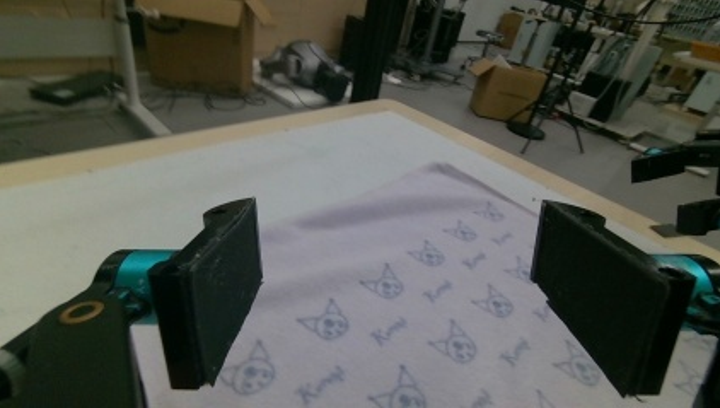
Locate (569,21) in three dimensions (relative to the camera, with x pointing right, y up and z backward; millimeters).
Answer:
(1781, 1555, -3121)

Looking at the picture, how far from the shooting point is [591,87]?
3.044 m

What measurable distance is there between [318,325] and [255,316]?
3.8cm

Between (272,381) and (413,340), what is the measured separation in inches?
3.43

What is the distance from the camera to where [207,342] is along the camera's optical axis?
0.227ft

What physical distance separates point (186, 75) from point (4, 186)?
2.090 meters

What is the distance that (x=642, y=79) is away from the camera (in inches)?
118.59

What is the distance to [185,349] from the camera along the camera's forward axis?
6.6cm

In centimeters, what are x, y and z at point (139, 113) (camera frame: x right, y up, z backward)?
(-99.1, 40.6, -165.3)

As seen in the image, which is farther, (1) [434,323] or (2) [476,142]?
(2) [476,142]

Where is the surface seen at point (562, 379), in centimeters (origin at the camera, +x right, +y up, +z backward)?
(12.3, -10.7, -22.3)

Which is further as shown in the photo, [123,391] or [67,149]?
[67,149]

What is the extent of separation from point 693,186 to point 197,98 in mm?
3135

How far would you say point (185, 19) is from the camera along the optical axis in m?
1.939

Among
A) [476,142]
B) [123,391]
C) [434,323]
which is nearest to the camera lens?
[123,391]

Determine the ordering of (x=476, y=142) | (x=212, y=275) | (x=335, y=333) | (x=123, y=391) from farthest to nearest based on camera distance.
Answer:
(x=476, y=142)
(x=335, y=333)
(x=212, y=275)
(x=123, y=391)

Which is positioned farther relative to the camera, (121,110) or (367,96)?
(121,110)

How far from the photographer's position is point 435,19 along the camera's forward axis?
134.60 inches

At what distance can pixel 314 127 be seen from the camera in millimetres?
466

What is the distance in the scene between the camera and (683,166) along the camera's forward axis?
0.313 metres

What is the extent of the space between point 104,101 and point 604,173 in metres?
2.854

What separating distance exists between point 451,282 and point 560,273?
0.192 m

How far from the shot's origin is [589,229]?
0.080 m
